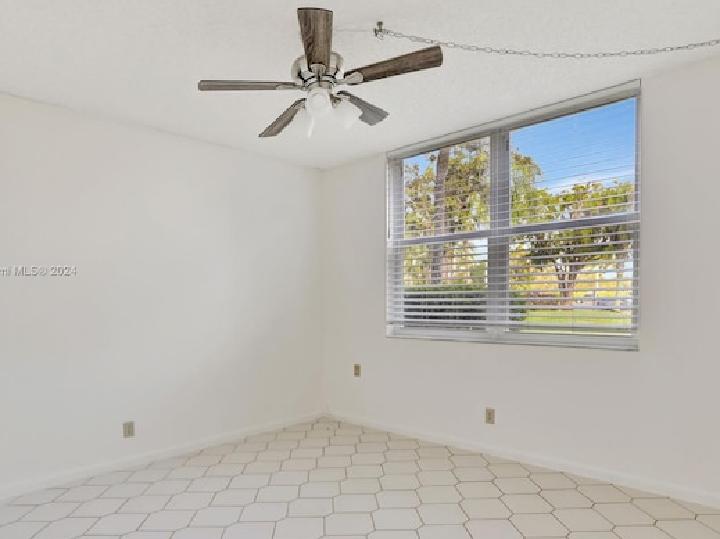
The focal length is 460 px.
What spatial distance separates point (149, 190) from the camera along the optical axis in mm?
3136

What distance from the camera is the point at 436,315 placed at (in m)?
3.56

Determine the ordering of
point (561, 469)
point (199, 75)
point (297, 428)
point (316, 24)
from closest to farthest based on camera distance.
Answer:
point (316, 24) → point (199, 75) → point (561, 469) → point (297, 428)

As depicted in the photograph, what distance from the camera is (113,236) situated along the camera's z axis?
116 inches

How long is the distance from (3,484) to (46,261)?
1.26 metres

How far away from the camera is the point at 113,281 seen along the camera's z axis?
9.67ft

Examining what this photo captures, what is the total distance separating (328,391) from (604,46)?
3256mm

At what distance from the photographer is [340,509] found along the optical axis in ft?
7.82

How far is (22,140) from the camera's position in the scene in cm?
261

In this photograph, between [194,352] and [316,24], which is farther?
[194,352]

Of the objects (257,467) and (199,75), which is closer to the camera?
(199,75)

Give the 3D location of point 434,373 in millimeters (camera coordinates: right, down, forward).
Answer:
(555, 777, 3476)

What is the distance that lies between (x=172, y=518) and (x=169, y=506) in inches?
6.0

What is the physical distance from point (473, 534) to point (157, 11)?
2651 millimetres

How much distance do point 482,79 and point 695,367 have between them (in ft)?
6.13

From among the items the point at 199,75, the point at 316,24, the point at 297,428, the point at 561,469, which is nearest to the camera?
the point at 316,24

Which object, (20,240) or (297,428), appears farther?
(297,428)

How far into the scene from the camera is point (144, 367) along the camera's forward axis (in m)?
3.07

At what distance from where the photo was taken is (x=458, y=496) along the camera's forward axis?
2538 mm

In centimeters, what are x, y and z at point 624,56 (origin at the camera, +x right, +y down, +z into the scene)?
(130, -105, 234)

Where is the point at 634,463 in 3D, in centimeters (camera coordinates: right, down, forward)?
(151, 107, 261)

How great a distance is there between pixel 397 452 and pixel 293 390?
1.15 meters

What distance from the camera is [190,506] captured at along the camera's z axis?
7.89 ft
